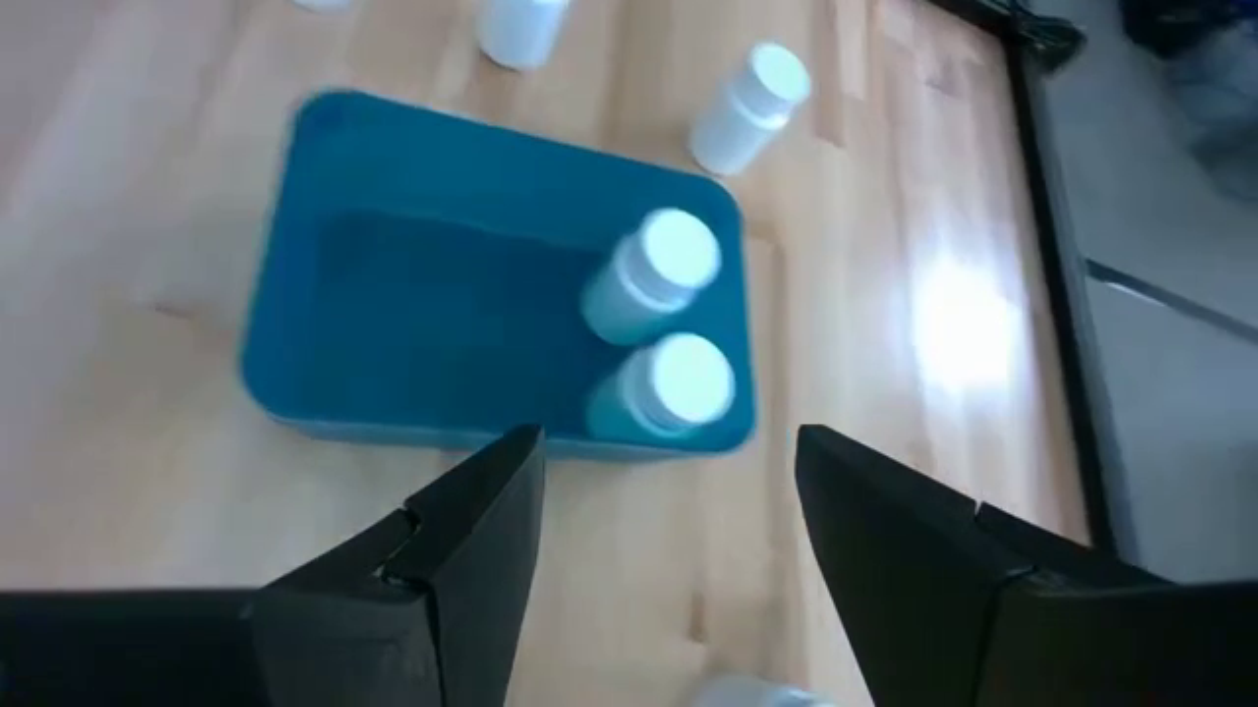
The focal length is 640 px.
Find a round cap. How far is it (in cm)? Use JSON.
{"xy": [771, 85], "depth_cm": 32.8}
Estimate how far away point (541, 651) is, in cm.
26.3
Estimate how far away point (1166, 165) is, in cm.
247.7
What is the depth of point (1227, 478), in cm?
195.5
